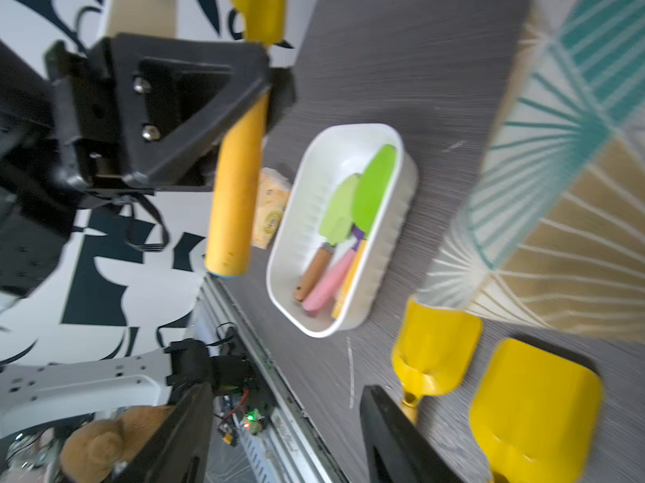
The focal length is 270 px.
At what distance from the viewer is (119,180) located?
13.1 centimetres

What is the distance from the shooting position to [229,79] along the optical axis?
0.387 ft

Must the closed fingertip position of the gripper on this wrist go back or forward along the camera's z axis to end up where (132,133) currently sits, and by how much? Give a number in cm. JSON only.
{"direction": "forward", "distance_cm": 2.5}

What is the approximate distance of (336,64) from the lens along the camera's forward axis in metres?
0.508

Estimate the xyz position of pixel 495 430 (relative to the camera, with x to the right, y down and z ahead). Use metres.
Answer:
(0.129, 0.134, 0.220)

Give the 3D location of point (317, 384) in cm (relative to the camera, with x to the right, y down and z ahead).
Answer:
(-1.0, 19.1, 38.9)

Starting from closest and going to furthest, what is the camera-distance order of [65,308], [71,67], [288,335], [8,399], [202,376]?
[71,67]
[8,399]
[202,376]
[288,335]
[65,308]

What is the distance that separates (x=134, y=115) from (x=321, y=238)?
33.2 centimetres

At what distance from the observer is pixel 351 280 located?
1.095ft

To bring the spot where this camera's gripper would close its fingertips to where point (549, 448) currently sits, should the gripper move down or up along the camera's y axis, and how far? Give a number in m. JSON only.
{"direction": "down", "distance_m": 0.082}

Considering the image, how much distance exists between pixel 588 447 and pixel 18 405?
521 mm

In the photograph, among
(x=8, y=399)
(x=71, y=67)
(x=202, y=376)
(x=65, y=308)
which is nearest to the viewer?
(x=71, y=67)

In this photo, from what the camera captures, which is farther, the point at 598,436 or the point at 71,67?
the point at 598,436

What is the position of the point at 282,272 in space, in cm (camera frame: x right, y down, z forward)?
(-6.6, 4.6, 42.3)

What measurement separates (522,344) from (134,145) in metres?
0.296

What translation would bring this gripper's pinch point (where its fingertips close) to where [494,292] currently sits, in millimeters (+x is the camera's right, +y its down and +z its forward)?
(111, -23, 79)

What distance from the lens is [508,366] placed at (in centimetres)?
23.1

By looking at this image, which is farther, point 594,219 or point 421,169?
point 421,169

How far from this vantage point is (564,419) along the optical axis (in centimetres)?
20.6

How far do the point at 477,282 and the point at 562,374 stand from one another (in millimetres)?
104

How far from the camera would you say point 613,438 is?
202 mm

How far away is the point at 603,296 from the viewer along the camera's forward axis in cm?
13.6

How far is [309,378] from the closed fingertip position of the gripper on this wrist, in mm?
337

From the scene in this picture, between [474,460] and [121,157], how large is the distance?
0.341m

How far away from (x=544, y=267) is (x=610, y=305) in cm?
2.6

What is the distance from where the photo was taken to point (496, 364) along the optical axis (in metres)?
0.237

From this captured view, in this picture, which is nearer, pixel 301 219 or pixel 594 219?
pixel 594 219
